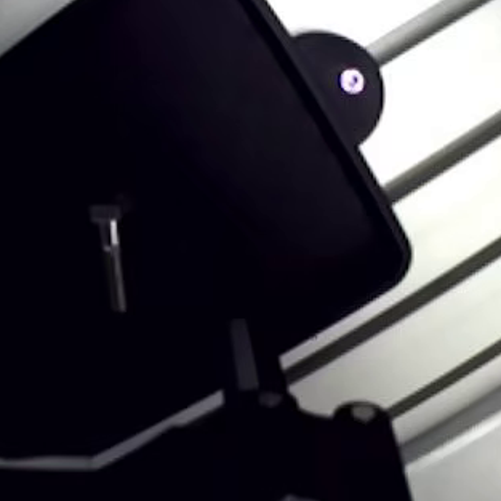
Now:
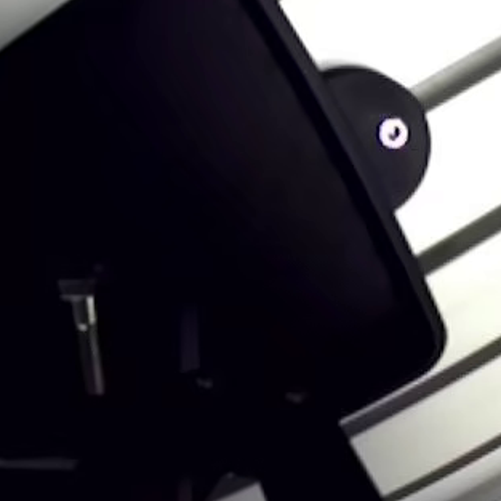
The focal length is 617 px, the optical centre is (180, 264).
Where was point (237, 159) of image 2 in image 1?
[228, 108]
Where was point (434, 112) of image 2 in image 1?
[386, 67]
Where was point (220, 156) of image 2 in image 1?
[214, 106]
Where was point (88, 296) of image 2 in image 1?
[112, 221]
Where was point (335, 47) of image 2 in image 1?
[302, 17]
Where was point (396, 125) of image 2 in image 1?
[354, 75]
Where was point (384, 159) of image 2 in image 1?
[346, 103]
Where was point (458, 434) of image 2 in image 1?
[437, 353]
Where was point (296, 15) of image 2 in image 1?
out of view
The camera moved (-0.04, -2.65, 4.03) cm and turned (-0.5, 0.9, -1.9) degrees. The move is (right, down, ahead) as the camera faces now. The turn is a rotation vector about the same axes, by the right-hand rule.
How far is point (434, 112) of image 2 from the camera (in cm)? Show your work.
Same point in image 1: (386, 67)
Lens distortion: too large to triangulate
Estimated depth ≈ 16.7 cm
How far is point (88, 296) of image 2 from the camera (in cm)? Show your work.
Same point in image 1: (112, 221)
Lens distortion: small
Without the rotation = (112, 221) rotated by (0.5, -0.9, 1.9) degrees = (104, 213)
Parallax in y = 213 - 296 = -83 px
Pixels from centre = 213 - 264 = -51 px
Depth = (focal length · move down - pixels from centre · move ahead) / parallax = (617 · (-2.65) - (-51) · 4.03) / (-83) = (-1635.05 - (-205.53)) / (-83) = -1429.52 / (-83) = 17.2 cm
